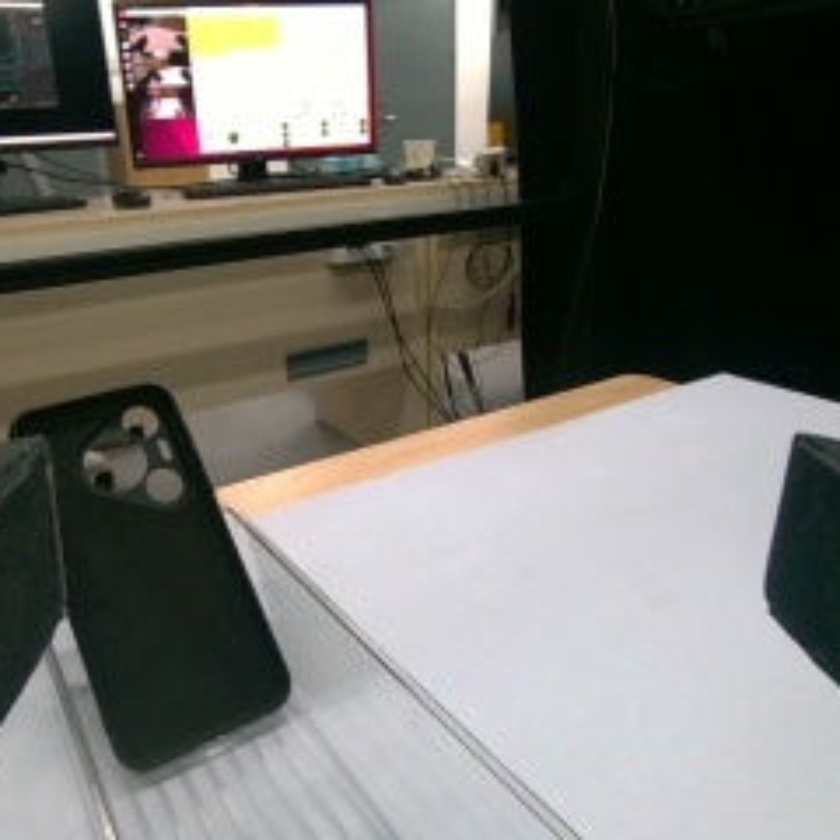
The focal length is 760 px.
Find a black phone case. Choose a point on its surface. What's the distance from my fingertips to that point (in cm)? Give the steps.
Where the fingertips would meet: pixel (400, 462), depth ≈ 11.2 cm
Black phone case: pixel (187, 670), depth ≈ 32.0 cm
Ahead = object depth − fingertip depth = 32.0 − 11.2 = 20.8 cm
Right of the fingertips ≈ -7.0 cm
Down from the fingertips ≈ 10.0 cm
Distance = √(ahead² + right² + down²) = √(20.8² + (-7.0)² + 10.0²) = 24.1 cm
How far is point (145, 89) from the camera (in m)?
1.737
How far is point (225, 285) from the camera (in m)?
1.562
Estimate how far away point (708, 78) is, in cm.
147.8
